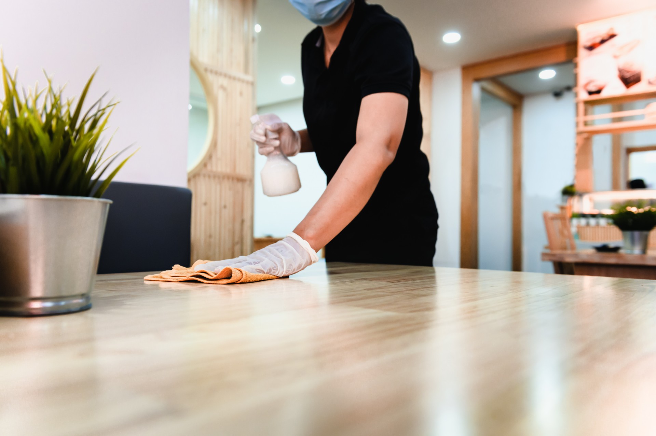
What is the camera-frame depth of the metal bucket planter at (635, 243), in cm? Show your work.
Edges: (621, 233), (649, 233)
Physical size across the view ~ 14.2 cm
Apparent size = 649 - 621 = 28 px
Focal length ~ 480 px
Depth = focal length * physical size / apparent size = 480 * 14.2 / 28 = 243.4 cm
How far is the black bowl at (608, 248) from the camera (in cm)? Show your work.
Edges: (593, 247), (620, 248)
Physical size across the view ~ 14.6 cm
Apparent size = sqrt((620 - 593)**2 + (248 - 247)**2) = 27 px
Depth = focal length * physical size / apparent size = 480 * 14.6 / 27 = 259.6 cm
